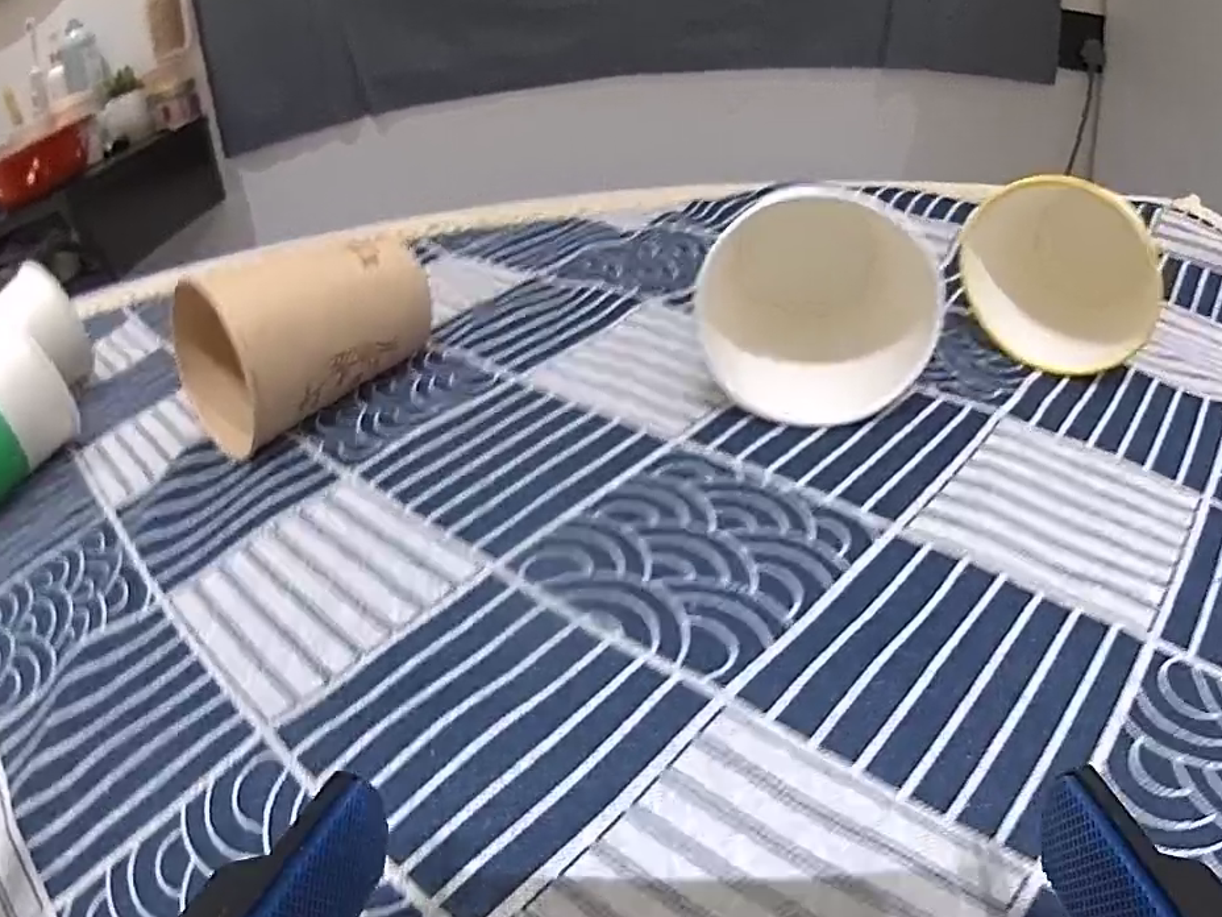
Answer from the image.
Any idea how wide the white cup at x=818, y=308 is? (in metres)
about 0.076 metres

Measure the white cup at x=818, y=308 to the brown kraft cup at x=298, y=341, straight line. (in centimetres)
about 17.2 centimetres

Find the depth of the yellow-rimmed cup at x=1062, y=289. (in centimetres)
about 27.1 centimetres

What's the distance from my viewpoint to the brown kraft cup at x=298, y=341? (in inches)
about 9.4 inches

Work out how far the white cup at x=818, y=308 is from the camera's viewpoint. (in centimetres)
about 25.2 centimetres

